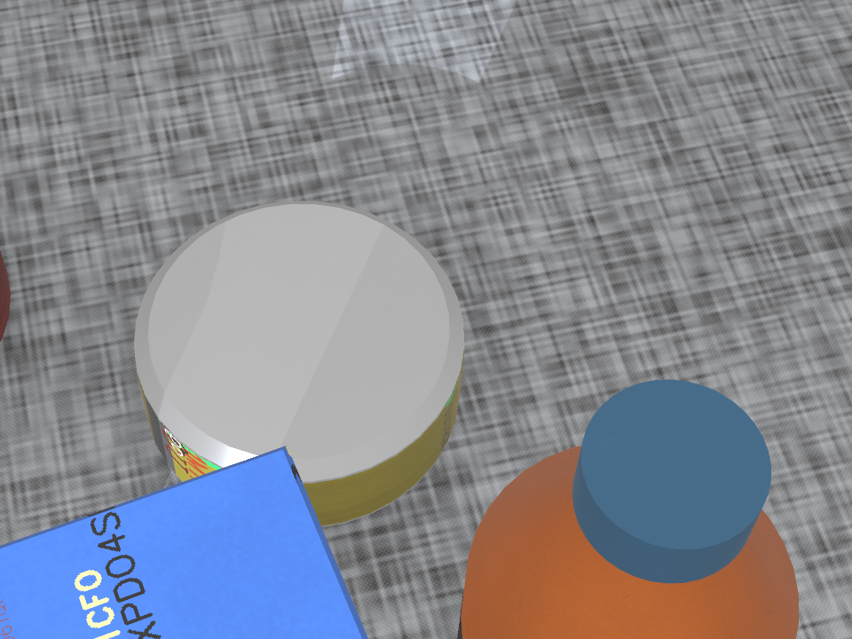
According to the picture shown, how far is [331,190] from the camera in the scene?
49.5cm

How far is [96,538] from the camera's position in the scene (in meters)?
0.20

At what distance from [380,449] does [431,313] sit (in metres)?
0.04

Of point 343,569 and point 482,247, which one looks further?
point 482,247

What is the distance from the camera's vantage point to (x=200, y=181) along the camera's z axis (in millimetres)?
496

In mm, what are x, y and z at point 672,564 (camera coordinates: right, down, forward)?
(38, 38, 260)

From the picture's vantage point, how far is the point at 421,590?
0.43 metres

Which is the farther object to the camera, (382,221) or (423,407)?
(382,221)

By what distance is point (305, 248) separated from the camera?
0.44 meters

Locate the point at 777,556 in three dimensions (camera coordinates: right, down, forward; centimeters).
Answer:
(6.2, 4.2, 29.9)

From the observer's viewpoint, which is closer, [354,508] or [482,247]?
[354,508]

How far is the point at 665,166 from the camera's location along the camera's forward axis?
0.50 m

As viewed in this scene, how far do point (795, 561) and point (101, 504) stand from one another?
0.18 m

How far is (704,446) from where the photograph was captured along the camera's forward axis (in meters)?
0.27

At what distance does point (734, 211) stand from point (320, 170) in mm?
123

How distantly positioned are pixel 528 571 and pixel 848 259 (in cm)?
23.4

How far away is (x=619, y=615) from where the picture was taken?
27.6cm
